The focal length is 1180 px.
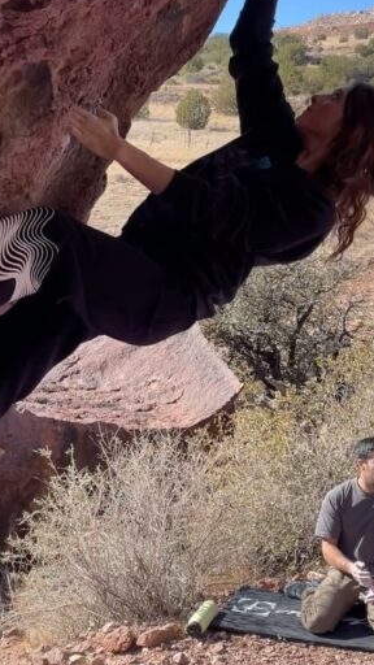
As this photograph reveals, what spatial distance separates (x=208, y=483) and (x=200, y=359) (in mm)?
2531

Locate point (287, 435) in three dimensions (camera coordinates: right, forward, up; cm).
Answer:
(79, 932, -82)

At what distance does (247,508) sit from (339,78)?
23.8 meters

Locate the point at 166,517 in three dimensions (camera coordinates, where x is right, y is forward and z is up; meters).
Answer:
(-0.14, 8.36, -1.32)

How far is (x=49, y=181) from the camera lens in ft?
11.6

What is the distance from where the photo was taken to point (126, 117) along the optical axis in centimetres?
378

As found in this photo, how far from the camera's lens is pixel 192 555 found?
321 inches

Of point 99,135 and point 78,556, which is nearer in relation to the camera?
point 99,135

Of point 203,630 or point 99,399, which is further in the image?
point 99,399

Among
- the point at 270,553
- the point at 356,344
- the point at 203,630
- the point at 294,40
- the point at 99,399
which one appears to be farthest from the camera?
the point at 294,40

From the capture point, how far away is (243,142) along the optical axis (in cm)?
348

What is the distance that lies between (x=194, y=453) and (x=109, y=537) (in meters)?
1.29

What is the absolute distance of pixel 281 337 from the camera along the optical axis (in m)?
14.0

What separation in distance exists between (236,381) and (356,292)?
286 inches

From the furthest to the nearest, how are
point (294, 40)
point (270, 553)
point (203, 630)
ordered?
1. point (294, 40)
2. point (270, 553)
3. point (203, 630)

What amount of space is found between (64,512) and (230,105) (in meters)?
26.0

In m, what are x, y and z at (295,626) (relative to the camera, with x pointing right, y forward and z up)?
(0.68, 7.37, -1.84)

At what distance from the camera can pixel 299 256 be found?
3.59 m

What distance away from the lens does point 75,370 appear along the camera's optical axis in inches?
452

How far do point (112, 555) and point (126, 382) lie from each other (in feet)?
10.8

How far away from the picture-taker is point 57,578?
27.5ft

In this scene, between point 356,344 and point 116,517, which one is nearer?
point 116,517

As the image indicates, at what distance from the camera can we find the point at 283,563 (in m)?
8.78
